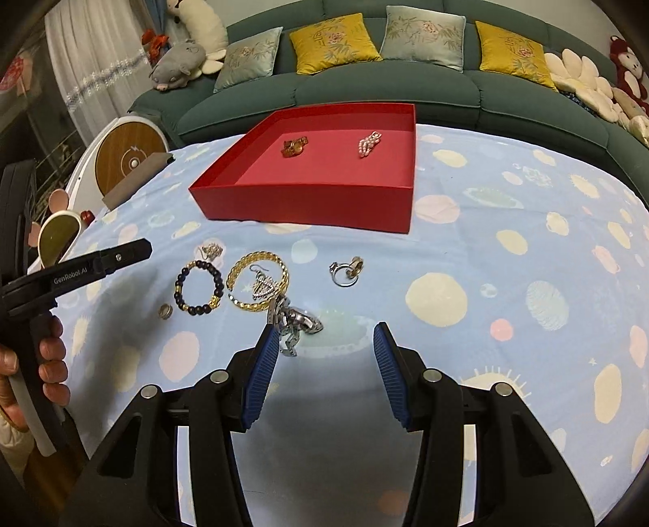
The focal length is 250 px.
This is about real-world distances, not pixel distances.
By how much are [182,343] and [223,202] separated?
15.3 centimetres

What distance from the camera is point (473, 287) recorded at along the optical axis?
0.169 m

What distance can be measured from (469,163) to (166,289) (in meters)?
0.397

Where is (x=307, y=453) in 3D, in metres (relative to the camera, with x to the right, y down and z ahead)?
(-0.011, 0.117, 0.121)

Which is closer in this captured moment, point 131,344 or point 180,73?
point 131,344

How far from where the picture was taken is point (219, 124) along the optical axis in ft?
3.131

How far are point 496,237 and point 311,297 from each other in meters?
0.178

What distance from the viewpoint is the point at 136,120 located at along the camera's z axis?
2.693 feet

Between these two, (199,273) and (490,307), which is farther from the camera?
(199,273)

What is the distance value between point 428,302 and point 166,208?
1.288 feet

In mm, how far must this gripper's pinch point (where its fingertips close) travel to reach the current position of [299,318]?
43

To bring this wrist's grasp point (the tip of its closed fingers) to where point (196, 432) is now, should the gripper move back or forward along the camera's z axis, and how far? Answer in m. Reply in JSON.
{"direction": "back", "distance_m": 0.082}

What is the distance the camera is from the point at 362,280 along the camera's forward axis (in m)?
0.194

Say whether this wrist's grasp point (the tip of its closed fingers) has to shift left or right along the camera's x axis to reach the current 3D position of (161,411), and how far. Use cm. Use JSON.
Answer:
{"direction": "left", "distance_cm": 5.1}

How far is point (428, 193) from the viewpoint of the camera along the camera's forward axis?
0.245 metres

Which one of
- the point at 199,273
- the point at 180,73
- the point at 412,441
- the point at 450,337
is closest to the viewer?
the point at 412,441

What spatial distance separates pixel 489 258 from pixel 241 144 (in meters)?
0.343

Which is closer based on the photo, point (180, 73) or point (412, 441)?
point (412, 441)

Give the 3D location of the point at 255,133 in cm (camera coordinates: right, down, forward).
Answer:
(-10.9, -20.3, 34.4)

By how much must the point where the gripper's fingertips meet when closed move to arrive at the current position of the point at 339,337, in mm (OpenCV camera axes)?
(9, 15, 39)

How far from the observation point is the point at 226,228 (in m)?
0.266

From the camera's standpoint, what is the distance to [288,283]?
20.5 cm

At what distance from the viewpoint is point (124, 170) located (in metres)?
0.844

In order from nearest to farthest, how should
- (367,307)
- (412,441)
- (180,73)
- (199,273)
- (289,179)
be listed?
(412,441) < (367,307) < (199,273) < (289,179) < (180,73)

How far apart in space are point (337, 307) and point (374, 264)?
4.8 centimetres

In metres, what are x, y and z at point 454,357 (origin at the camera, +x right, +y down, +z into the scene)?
(0.086, 0.063, 0.141)

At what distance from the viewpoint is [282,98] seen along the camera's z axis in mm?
838
